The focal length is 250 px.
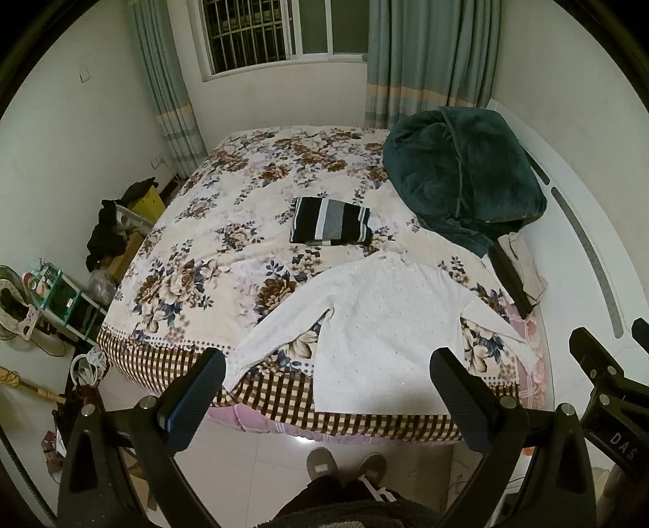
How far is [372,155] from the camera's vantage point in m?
1.25

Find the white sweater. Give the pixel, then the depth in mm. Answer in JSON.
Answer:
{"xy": [377, 325], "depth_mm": 726}

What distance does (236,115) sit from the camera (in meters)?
1.63

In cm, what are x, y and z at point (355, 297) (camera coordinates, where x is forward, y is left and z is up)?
(78.8, -8.7, -7.7)

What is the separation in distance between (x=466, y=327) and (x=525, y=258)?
40.8 centimetres

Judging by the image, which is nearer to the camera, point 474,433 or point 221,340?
point 474,433

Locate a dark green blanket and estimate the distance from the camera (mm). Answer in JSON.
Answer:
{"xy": [463, 171], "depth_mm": 907}

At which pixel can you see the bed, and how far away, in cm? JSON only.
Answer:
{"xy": [227, 228], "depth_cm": 96.9}

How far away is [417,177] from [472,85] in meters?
1.00

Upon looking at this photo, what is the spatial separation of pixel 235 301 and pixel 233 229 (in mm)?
337

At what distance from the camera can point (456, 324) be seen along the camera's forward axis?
70.4 cm

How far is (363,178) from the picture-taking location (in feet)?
3.73

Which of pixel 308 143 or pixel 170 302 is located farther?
pixel 308 143

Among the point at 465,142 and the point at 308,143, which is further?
the point at 308,143

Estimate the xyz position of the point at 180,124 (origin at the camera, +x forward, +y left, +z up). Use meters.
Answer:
(1.545, 1.240, 1.240)

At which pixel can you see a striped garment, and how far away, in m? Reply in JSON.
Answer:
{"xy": [331, 221], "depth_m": 0.924}

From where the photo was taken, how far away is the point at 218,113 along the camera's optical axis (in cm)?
161.4

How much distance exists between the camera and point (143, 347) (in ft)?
2.19

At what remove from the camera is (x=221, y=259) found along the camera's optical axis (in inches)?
34.55

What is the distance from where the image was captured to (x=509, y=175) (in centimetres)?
78.9

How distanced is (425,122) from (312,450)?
1605mm
